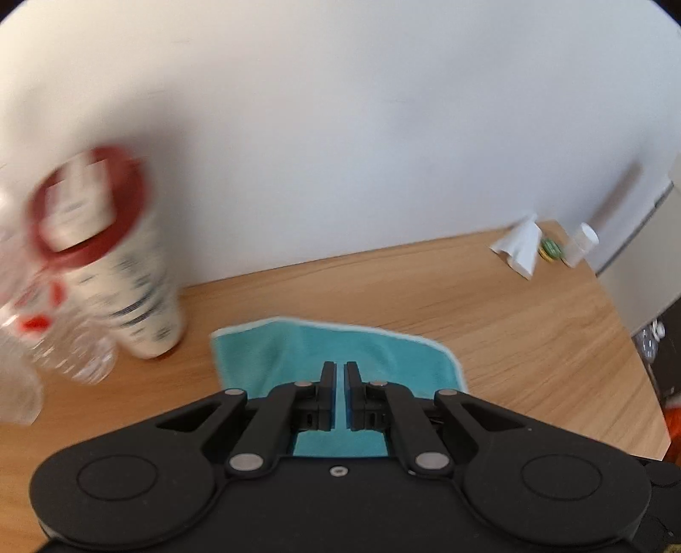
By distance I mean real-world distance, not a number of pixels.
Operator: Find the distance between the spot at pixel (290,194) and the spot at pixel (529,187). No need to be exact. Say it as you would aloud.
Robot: Thirty-two centimetres.
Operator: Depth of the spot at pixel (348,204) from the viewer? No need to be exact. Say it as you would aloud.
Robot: Twenty-nine centimetres.
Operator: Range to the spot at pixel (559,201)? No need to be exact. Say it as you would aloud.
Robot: Forty-three centimetres.
